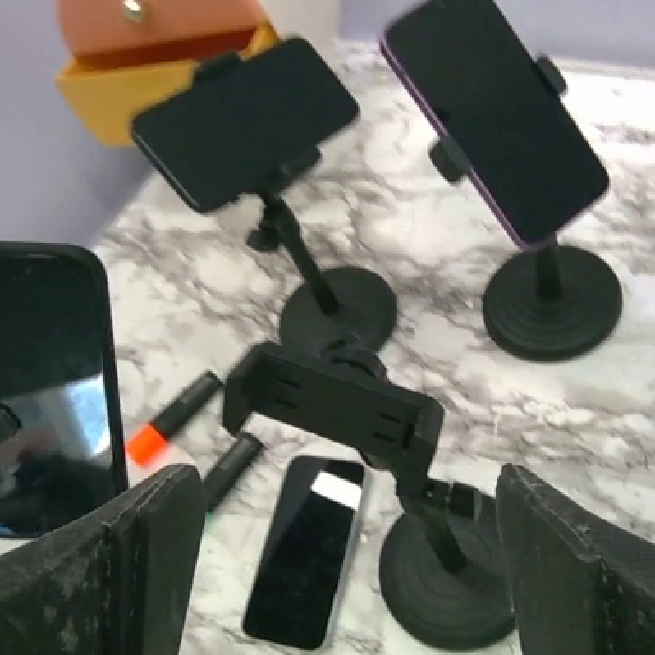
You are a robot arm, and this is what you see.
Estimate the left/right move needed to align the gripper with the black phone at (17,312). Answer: Just about 14.8 centimeters left.
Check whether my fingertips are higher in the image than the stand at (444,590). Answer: Yes.
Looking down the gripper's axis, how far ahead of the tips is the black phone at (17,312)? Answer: 12.8 centimeters more.
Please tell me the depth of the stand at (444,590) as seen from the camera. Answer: Its depth is about 44.1 centimeters.
